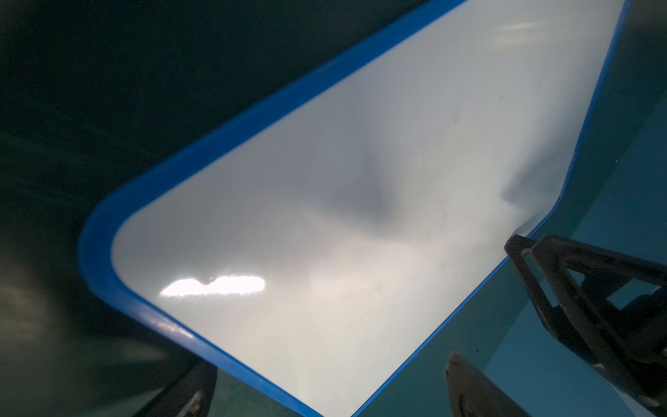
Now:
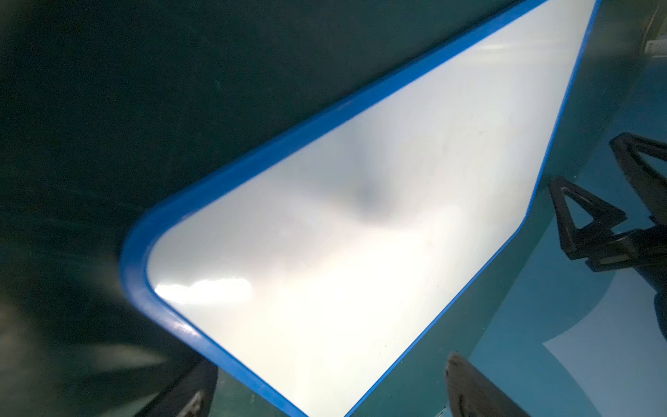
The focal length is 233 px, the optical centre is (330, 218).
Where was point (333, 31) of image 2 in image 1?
out of view
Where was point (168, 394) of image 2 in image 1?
on the gripper
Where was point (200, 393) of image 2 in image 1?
on the gripper
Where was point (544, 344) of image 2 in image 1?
hidden
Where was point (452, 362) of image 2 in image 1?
on the gripper
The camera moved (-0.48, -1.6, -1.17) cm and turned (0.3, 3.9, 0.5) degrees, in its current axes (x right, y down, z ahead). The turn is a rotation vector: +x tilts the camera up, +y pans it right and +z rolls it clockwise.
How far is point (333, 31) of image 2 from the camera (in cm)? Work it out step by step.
Same point in image 1: out of view, so can't triangulate
Estimated depth ≈ 7.1 cm
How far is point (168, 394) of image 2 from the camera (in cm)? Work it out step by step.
Same point in image 1: it moves with the camera, so can't triangulate
Estimated depth ≈ 6.9 cm
